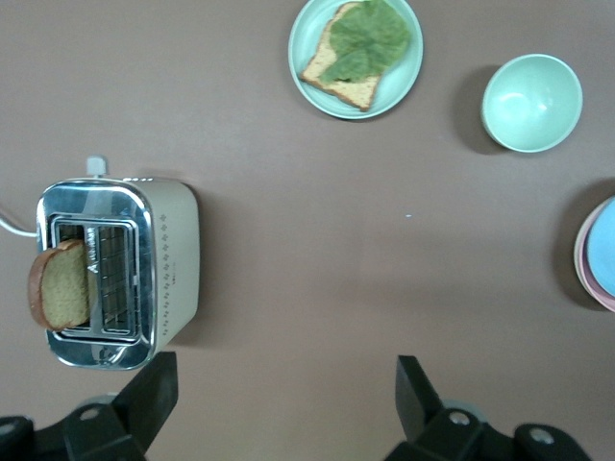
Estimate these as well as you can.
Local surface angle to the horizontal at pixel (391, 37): 4°
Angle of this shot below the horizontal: 82°
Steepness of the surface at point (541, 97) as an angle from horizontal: 21°
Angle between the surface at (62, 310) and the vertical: 16°
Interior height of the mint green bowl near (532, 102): 3 centimeters
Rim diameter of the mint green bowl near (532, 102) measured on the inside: 13 centimeters
